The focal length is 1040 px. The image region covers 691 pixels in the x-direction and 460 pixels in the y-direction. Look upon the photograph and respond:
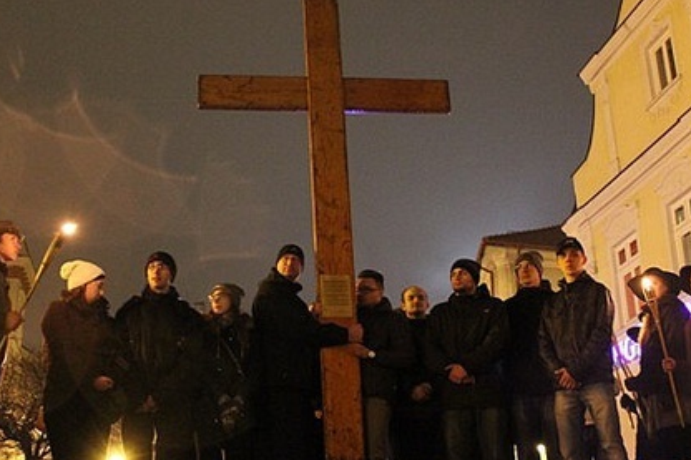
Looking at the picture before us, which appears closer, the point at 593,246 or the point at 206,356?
the point at 206,356

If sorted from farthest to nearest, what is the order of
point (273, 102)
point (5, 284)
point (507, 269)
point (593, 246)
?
point (507, 269) → point (593, 246) → point (273, 102) → point (5, 284)

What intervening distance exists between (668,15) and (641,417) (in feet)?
44.0

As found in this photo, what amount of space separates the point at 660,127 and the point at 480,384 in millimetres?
13424

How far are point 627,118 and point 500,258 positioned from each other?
21263mm

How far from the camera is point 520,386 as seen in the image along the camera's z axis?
7.80 m

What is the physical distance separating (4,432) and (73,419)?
26066 mm

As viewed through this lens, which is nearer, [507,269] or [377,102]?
[377,102]

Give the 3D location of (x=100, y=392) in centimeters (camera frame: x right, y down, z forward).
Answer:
(-165, 109, 702)

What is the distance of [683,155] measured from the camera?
18.6 meters

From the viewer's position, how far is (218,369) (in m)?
7.41

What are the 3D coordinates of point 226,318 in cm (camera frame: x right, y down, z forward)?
(-93, 68, 813)

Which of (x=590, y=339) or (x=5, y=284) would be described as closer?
(x=5, y=284)

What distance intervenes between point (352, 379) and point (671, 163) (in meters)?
13.7

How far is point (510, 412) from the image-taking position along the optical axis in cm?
789

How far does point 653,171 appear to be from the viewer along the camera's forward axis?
19.6m

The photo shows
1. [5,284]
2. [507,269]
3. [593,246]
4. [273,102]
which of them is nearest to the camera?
[5,284]

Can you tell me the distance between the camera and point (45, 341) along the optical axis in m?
7.23

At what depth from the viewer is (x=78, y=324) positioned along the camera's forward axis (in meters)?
7.20

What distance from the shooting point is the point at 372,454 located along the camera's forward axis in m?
7.55

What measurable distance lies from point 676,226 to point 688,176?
1062mm

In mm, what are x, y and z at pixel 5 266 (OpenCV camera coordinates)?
(-2137, 230, 6529)

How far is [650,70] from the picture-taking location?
2022 cm
